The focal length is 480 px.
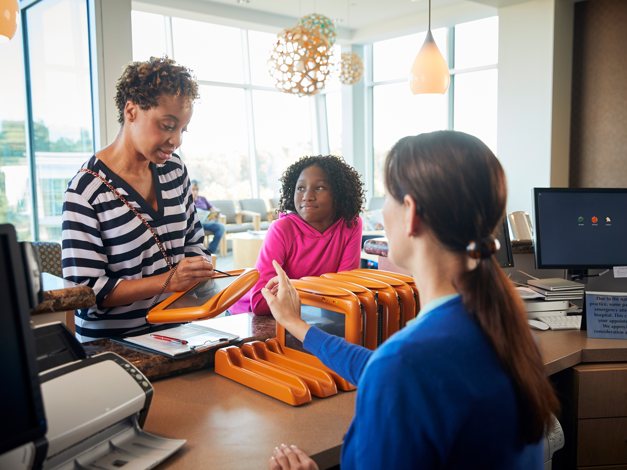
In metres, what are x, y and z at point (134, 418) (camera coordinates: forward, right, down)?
(0.97, -0.36, 0.37)

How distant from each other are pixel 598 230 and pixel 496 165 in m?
1.65

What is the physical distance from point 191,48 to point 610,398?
26.1ft

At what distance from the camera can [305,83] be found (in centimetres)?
416

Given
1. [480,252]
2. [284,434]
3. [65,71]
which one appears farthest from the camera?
[65,71]

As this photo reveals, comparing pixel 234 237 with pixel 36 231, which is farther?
pixel 234 237

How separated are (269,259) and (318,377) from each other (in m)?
0.95

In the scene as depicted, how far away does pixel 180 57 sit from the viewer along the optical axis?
7915 mm

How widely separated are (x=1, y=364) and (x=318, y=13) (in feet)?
26.4

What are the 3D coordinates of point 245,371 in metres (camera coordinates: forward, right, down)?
(1.29, -0.18, 0.36)

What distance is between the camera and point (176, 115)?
1.60 meters

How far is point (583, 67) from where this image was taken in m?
5.82

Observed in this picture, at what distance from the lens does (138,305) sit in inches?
64.2

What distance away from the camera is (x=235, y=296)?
1.36m

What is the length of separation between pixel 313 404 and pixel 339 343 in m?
0.18

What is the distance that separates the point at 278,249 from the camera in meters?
2.17

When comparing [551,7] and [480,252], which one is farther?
[551,7]

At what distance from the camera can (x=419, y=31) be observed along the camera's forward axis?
7931 mm

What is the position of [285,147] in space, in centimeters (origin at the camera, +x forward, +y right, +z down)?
(948, -55, -171)

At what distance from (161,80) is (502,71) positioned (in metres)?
5.45

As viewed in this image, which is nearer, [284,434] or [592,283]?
[284,434]

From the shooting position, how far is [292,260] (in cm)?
222

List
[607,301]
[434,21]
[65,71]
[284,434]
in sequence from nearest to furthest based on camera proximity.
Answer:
[284,434], [607,301], [65,71], [434,21]
